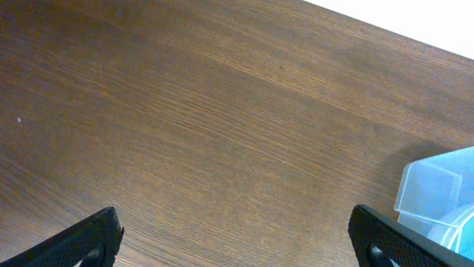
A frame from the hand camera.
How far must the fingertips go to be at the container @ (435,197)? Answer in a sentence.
The container @ (435,197) lies roughly 341 mm from the fingertips.
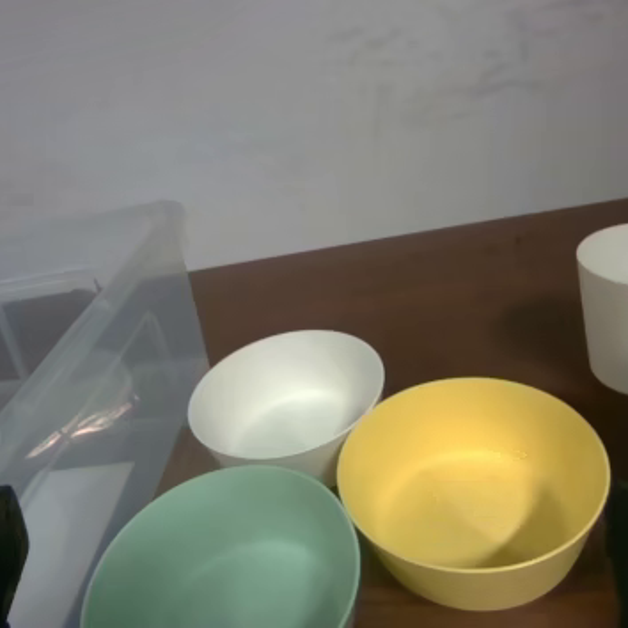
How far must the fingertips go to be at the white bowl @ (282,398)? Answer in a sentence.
The white bowl @ (282,398) lies roughly 310 mm from the fingertips.
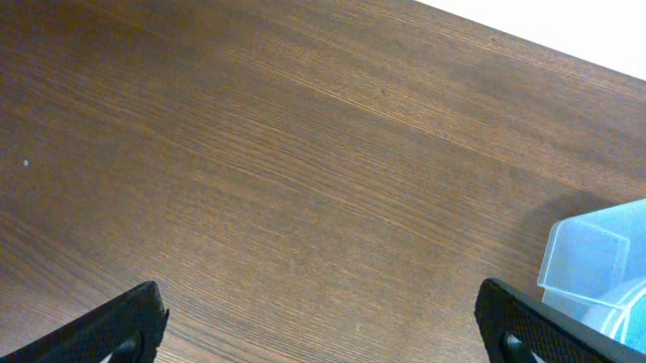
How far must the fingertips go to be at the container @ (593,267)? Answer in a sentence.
The container @ (593,267) lies roughly 333 mm from the fingertips.
